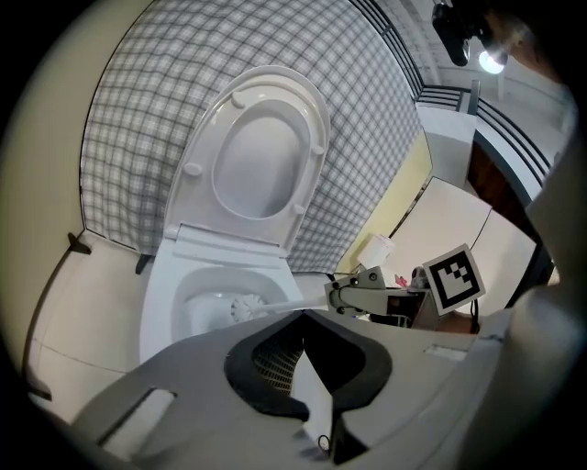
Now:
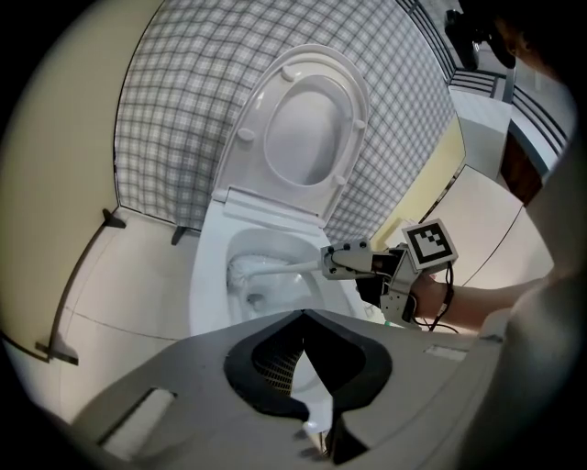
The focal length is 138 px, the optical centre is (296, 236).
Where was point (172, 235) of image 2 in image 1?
[136, 263]
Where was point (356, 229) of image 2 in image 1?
[327, 248]
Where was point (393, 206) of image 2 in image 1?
[362, 223]
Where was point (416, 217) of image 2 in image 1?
[387, 230]
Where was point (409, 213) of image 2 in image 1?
[379, 228]
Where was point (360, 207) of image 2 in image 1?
[330, 227]
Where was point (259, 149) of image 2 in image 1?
[207, 183]
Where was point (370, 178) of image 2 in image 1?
[337, 199]
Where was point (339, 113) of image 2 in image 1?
[298, 138]
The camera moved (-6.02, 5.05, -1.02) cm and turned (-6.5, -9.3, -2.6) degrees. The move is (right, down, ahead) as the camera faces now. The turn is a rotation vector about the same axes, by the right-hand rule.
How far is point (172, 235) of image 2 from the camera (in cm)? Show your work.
Match in image 1: (136, 263)
Lens distortion: too large to triangulate
Estimated depth ≈ 62.7 cm
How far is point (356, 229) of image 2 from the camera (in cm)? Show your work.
Match in image 1: (327, 248)
Lens distortion: small
Corrected for the turn = (327, 248) rotated by (6.5, 9.3, 2.6) degrees = (351, 234)
Shift in x = 351 - 356 = -5 px, too small to triangulate
Estimated depth ≈ 108.8 cm
